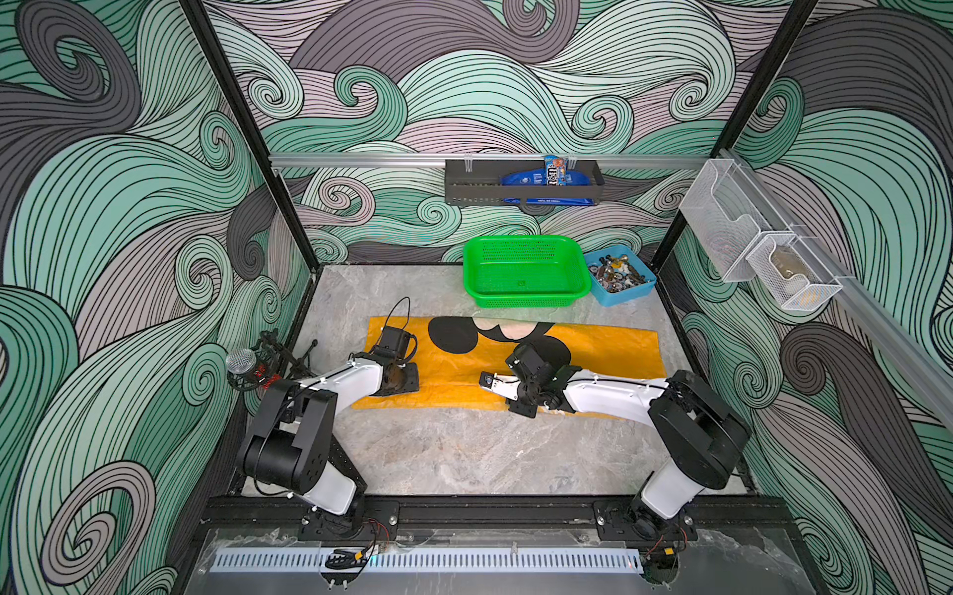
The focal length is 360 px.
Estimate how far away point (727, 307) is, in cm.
94.8
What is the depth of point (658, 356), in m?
1.001
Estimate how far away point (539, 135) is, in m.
0.941
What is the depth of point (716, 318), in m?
0.987
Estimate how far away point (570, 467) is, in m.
0.819
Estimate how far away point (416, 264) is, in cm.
125.2
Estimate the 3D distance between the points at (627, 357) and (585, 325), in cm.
14.4
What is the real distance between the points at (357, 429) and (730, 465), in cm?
74.4
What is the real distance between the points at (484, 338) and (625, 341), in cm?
40.2
